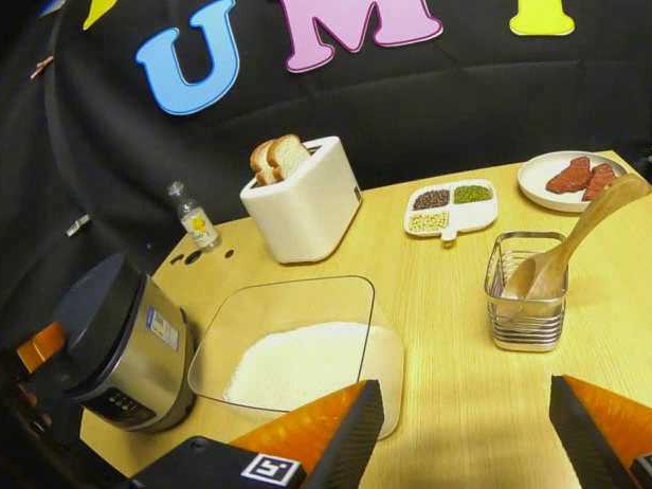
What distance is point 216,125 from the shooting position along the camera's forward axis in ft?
2.604

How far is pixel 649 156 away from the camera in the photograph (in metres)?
0.600

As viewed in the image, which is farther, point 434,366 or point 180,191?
point 180,191

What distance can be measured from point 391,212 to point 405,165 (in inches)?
8.87

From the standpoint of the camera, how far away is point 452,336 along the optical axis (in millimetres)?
341

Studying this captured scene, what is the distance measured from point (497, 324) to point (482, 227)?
0.751 feet

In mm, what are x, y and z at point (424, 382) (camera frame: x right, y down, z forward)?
(89, 160, 309)

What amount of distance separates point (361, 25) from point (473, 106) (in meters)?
0.338

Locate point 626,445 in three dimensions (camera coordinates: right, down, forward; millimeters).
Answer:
(76, 70, 52)

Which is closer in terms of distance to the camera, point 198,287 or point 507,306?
point 507,306

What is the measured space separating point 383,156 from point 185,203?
19.23 inches

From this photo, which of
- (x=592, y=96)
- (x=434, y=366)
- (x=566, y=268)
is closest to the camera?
(x=566, y=268)

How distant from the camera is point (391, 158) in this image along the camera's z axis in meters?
0.776

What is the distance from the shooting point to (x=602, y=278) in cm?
29.6

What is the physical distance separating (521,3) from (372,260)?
706 millimetres

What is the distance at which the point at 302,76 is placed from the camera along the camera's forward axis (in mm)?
690

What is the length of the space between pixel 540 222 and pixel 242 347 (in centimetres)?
47.0

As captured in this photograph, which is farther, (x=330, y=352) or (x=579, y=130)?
(x=579, y=130)

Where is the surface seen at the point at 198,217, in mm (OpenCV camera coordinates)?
(-303, -64, 745)

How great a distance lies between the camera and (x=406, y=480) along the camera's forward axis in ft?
0.756

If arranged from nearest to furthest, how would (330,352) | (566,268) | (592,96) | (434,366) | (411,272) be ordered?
(566,268), (434,366), (330,352), (411,272), (592,96)

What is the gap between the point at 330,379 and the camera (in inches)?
13.93

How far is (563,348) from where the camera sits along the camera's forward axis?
259 millimetres
